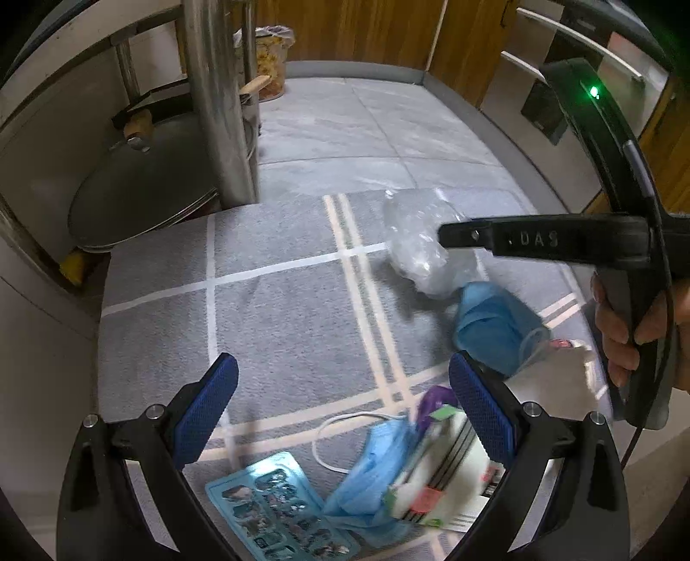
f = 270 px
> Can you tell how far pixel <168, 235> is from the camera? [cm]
21.7 cm
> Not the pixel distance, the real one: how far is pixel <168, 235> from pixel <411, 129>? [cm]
87.8 cm
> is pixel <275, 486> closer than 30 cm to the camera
yes
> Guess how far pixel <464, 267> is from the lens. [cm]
19.8 cm
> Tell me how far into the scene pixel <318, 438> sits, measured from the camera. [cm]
15.7 cm
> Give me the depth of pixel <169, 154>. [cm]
28.4 cm
